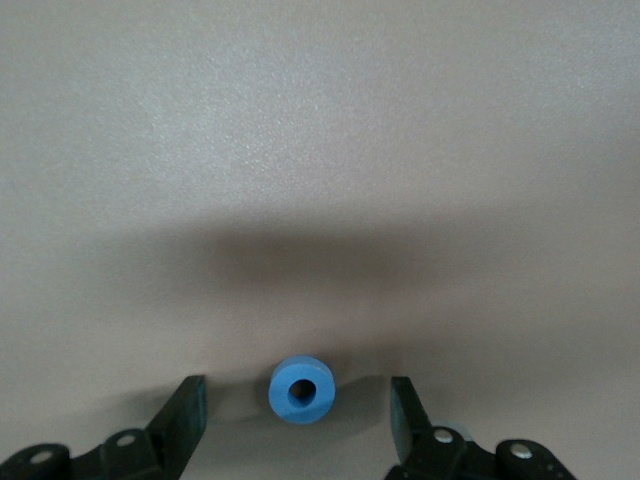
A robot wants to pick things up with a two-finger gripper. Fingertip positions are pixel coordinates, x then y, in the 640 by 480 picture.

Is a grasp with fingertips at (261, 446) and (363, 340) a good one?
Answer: Yes

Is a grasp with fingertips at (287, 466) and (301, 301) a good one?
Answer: Yes

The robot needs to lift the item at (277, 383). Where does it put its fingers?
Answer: [[239, 387], [359, 387]]

